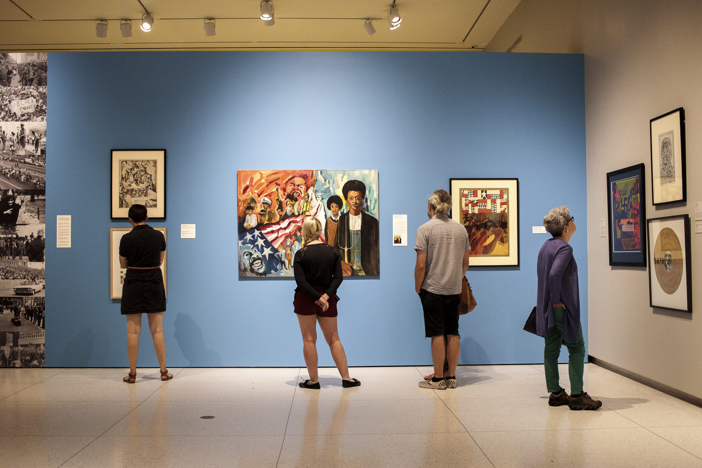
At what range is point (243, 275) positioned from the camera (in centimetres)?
535

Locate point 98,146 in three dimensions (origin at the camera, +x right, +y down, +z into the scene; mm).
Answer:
(-2759, -957, 5410)

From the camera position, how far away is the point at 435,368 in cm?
444

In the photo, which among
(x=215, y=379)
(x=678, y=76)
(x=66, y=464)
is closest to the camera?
(x=66, y=464)

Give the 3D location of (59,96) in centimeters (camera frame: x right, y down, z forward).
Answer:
(-319, -151, 543)

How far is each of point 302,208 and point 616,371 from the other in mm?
3604

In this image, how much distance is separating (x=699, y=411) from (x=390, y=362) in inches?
108

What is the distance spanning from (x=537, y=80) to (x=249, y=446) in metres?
4.75

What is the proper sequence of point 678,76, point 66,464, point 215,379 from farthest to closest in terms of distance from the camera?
1. point 215,379
2. point 678,76
3. point 66,464

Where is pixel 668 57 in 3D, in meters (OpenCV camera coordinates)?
(2.64, -1.47, 4.12)

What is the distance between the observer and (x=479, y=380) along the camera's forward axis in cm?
473

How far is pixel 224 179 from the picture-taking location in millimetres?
5414

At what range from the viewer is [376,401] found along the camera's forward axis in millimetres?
4047

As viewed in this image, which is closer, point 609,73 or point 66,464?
point 66,464

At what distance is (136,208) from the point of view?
477 cm

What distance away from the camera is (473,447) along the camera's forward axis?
9.93 feet

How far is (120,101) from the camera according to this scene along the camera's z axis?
5.44 meters

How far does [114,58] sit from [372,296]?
12.6ft

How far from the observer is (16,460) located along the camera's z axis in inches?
113

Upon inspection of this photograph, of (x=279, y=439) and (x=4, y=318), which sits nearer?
(x=279, y=439)

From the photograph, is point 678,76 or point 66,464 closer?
point 66,464

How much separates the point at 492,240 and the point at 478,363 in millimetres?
1346

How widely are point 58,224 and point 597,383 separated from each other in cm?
569
